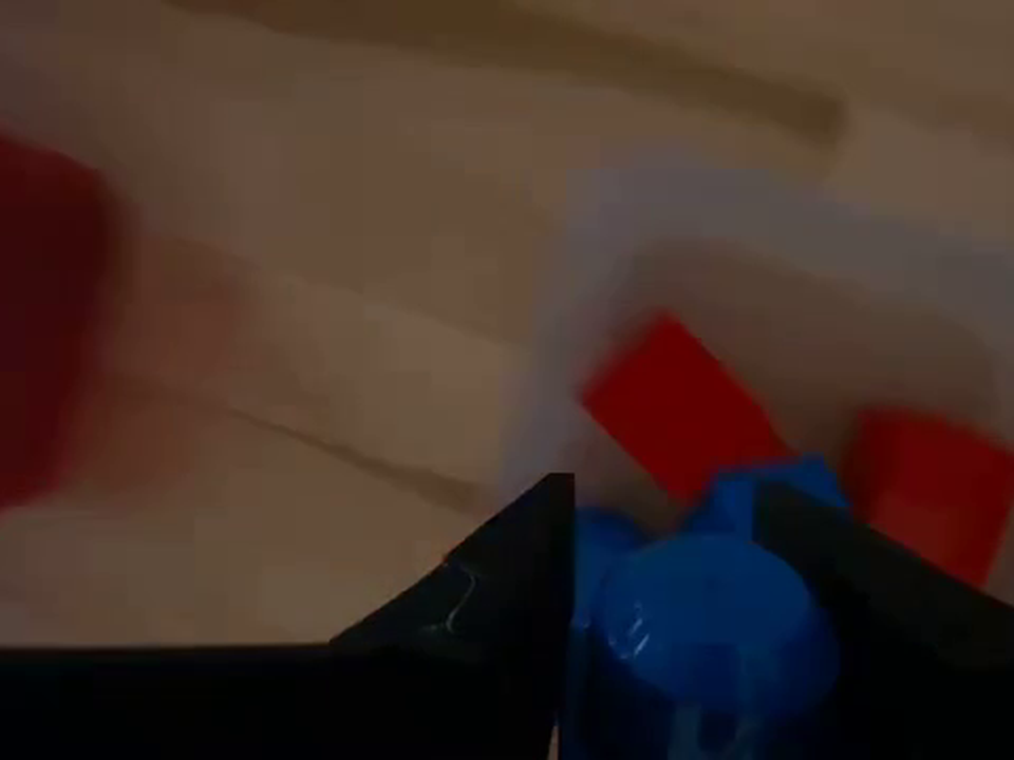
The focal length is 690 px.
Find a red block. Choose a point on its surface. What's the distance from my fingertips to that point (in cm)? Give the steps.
Where the fingertips would meet: at (673, 500), depth ≈ 10.9 cm
Red block: at (664, 397), depth ≈ 16.3 cm
Ahead = object depth - fingertip depth = 16.3 - 10.9 = 5.4 cm
Right of the fingertips ≈ 0.3 cm
Down from the fingertips ≈ -1.5 cm
Distance = √(ahead² + right² + down²) = √(5.4² + 0.3² + (-1.5)²) = 5.6 cm
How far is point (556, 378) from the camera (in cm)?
20.4
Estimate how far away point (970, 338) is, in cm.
19.2
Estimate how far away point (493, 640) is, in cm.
5.9
